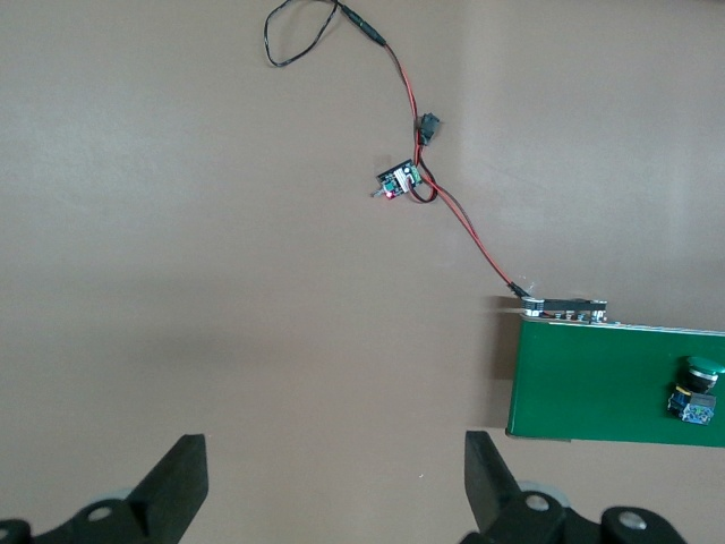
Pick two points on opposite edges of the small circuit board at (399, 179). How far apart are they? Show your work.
True span ≈ 6.1 cm
Edges: (374, 192), (417, 171)
Span in pixels = √((417 - 374)² + (192 - 171)²) = 48 px
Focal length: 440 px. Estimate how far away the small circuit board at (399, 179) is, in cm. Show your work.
Depth = focal length · true span / span in pixels = 440 · 6.1 / 48 = 55.9 cm
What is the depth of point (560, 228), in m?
0.589
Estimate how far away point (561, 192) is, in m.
0.583
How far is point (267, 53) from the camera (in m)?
0.548
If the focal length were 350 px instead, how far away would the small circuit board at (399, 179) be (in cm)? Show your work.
Depth = focal length · true span / span in pixels = 350 · 6.1 / 48 = 44.5 cm
